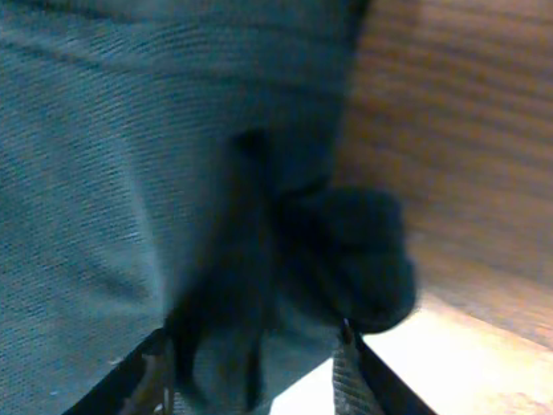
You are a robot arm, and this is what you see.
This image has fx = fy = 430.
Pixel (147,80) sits 4 inches from the camera.
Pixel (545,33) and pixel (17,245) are 5 inches apart.
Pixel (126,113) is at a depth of 4 inches.
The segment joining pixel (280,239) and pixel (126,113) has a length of 2 inches.
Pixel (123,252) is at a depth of 4 inches.
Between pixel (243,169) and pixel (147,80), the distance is 1 inch.
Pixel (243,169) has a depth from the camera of 4 inches.
